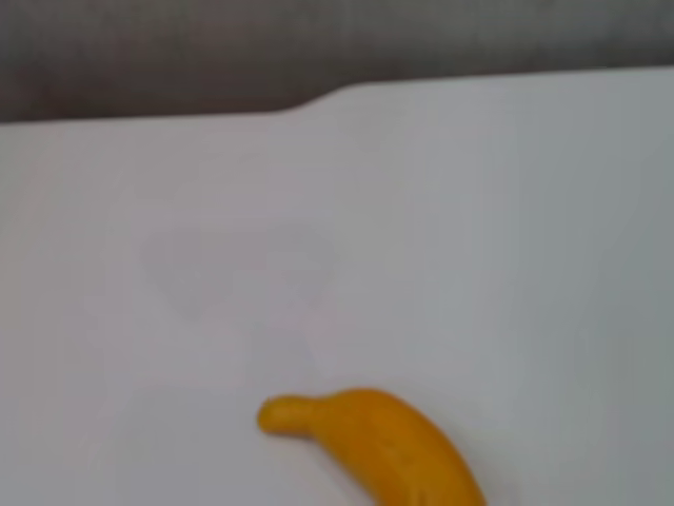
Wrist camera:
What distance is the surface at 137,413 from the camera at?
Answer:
About 293 millimeters.
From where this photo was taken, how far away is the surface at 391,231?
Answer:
About 332 millimeters.
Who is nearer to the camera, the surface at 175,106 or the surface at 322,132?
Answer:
The surface at 322,132.
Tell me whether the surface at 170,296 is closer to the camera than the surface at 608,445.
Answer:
No.
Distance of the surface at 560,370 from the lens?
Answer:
About 277 millimeters.
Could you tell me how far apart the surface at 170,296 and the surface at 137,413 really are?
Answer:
About 62 millimeters.
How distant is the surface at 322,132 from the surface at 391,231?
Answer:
About 83 millimeters.
